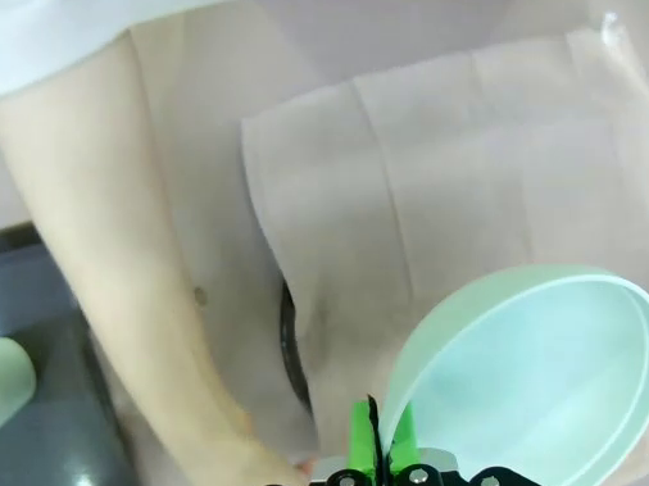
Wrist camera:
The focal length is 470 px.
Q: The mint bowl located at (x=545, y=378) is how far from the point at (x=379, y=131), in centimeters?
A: ~25.8 centimeters
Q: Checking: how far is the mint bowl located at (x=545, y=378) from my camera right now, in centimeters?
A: ~15.5 centimeters
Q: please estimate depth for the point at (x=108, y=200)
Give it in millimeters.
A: ~212 millimeters
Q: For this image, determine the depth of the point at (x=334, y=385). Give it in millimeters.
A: ~346 millimeters
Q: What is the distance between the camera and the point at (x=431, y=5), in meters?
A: ~0.371 meters
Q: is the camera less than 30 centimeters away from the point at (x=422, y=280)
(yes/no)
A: No
